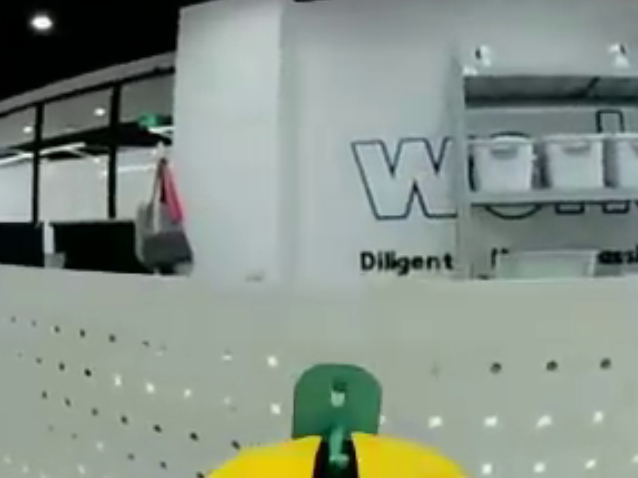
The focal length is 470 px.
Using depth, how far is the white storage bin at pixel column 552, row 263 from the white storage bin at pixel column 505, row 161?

0.530m

